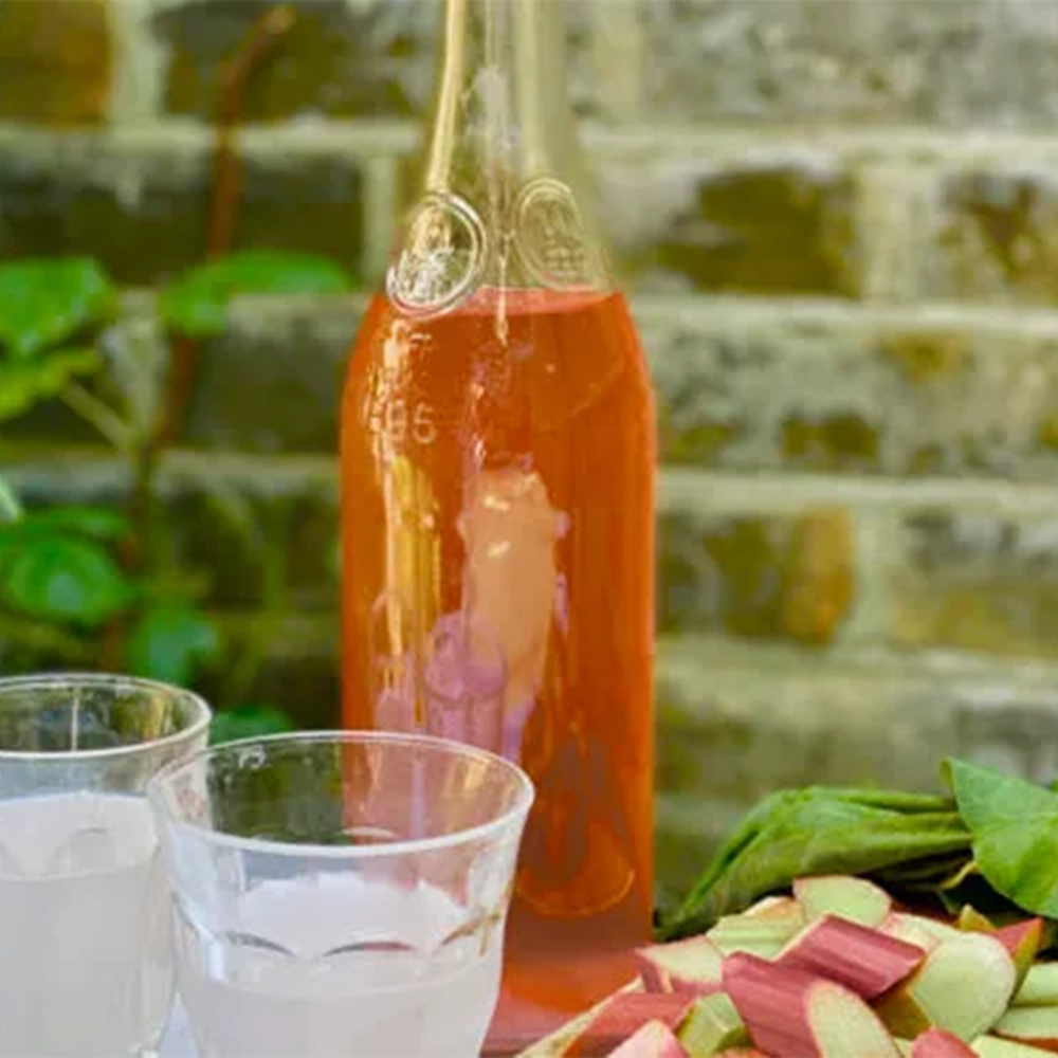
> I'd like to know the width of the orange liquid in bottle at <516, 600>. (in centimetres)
Roughly 8.2 centimetres.
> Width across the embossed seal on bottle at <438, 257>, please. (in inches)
0.9 inches
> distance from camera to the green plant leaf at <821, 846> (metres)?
Its depth is about 0.937 metres.
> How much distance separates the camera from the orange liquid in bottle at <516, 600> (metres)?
I'd say 0.946 metres.
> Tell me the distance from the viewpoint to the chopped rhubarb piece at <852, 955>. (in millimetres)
Approximately 849 millimetres.
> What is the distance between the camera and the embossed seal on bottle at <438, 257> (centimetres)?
97.7 centimetres, roughly.
